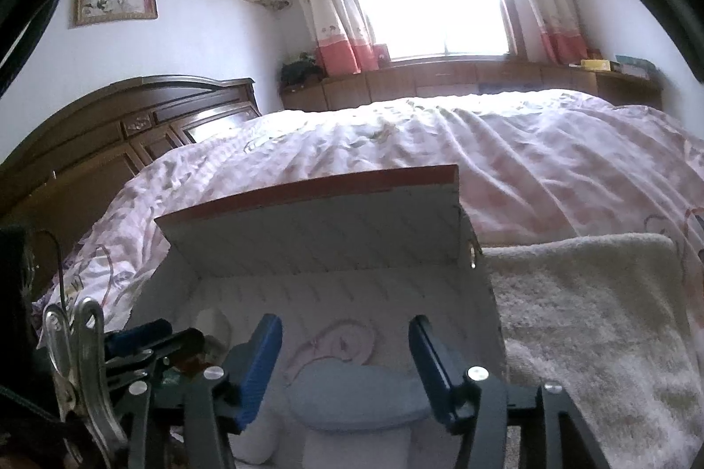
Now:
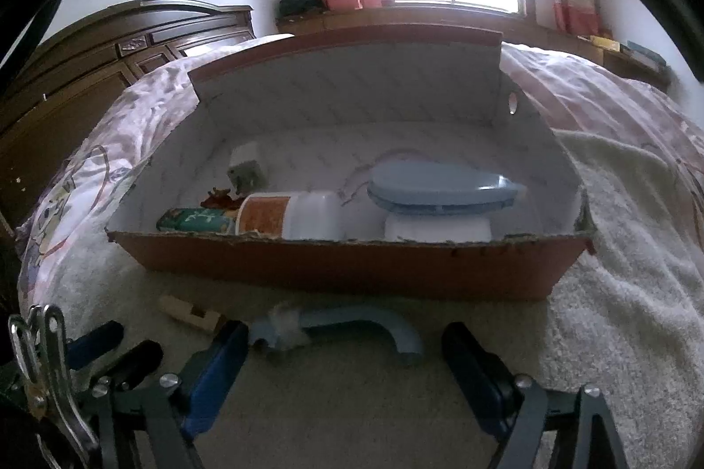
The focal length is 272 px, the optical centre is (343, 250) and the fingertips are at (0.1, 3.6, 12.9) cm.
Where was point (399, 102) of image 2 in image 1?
[350, 254]
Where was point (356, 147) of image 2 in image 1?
[305, 313]
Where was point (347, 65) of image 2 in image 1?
[288, 224]
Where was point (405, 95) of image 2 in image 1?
[355, 247]
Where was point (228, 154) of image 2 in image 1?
[198, 305]
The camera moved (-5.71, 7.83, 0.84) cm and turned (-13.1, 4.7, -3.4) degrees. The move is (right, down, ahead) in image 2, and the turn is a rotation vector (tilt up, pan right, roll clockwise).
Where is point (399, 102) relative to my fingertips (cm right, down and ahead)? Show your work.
In image 1: (350, 254)
Lens distortion: too large to triangulate
Depth by eye ≈ 20.0 cm
Right of the camera ≈ 4.7 cm
Down from the camera ≈ -12.3 cm
From the fingertips = (right, down, depth) - fingertips = (4.7, -12.3, 20.0) - (0.1, 3.6, 12.9) = (4.6, -15.9, 7.1) cm
Is that point where the fingertips would close? no
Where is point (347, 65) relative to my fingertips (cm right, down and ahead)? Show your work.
In image 1: (288, 224)
Lens distortion: too large to triangulate
Depth by eye ≈ 18.0 cm
Right of the camera ≈ 0.3 cm
Down from the camera ≈ -14.7 cm
From the fingertips = (right, down, depth) - fingertips = (0.3, -14.7, 18.0) - (0.1, 3.6, 12.9) = (0.2, -18.3, 5.1) cm
Is that point where the fingertips would close? no
